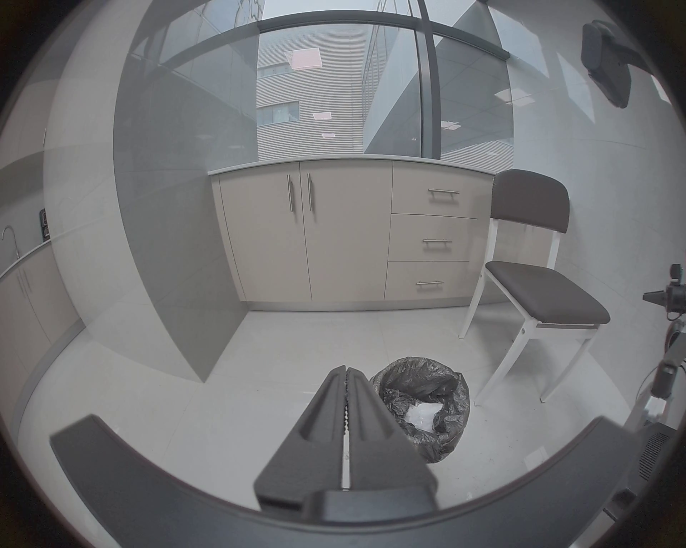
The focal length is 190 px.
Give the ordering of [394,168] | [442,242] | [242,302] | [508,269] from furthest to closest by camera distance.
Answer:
1. [242,302]
2. [442,242]
3. [394,168]
4. [508,269]

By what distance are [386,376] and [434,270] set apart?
631 millimetres

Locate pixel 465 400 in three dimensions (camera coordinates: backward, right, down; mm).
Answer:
(-328, 286, 293)

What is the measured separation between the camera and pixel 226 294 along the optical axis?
32.46 inches

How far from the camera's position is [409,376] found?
0.45 meters

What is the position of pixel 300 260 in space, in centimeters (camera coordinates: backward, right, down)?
(-84.8, -19.5, -6.7)

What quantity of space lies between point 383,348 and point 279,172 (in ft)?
2.91

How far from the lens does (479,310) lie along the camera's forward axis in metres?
1.00

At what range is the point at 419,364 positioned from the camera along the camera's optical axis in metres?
0.45

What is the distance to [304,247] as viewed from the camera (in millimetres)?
820

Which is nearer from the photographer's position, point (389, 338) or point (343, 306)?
point (389, 338)

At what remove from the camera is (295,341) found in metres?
0.85

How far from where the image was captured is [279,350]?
2.604 feet

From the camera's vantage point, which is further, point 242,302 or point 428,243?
point 242,302

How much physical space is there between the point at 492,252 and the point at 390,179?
50.8 cm

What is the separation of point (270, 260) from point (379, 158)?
65.9cm

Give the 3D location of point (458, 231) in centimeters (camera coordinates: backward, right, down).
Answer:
(-78.3, 55.4, -20.5)

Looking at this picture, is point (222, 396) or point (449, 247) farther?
point (449, 247)

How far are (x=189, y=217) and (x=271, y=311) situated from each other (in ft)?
2.22

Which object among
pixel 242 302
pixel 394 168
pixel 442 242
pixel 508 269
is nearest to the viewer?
pixel 508 269

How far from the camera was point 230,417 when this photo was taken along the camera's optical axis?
48.6cm

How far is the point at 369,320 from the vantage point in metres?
0.98

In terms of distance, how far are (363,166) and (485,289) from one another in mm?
994
